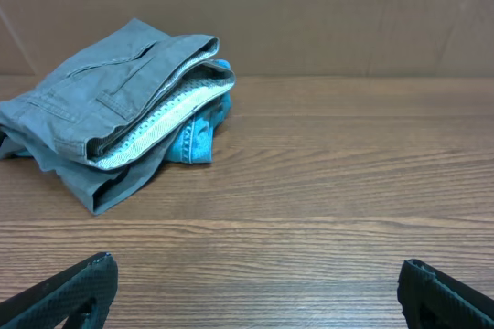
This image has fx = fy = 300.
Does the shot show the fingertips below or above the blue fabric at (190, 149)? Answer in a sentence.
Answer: In the shot, the fingertips are below the blue fabric at (190, 149).
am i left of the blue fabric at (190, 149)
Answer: no
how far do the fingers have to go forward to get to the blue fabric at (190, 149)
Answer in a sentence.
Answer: Counting only the direction the gripper points, the blue fabric at (190, 149) is ahead of the jaw tips by 25.8 cm.
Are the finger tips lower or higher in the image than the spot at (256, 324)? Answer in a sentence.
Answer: In the image, the finger tips appear higher than the spot at (256, 324).
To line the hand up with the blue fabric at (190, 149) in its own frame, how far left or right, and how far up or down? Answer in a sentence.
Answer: In the end effector's frame, pointing the fingers straight at the blue fabric at (190, 149) calls for a shift of 8.3 cm to the left and 6.8 cm down.
